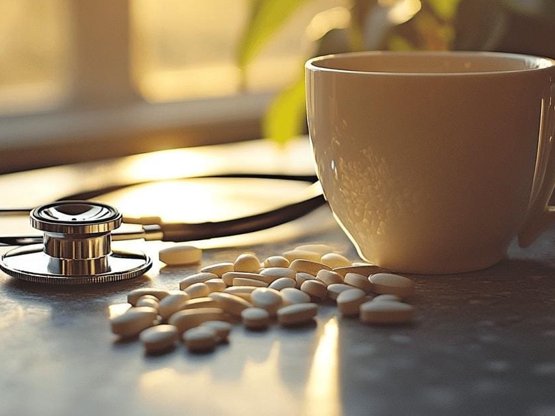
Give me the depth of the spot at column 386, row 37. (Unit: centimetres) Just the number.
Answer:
65.4
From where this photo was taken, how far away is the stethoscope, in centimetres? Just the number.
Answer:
49.1
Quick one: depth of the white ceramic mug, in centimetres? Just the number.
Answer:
48.0
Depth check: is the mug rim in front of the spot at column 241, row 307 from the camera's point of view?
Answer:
Nope
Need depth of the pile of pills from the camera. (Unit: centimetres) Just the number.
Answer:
46.7
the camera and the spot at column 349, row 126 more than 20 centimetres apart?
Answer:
Yep
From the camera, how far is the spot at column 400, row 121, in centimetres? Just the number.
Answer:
47.9
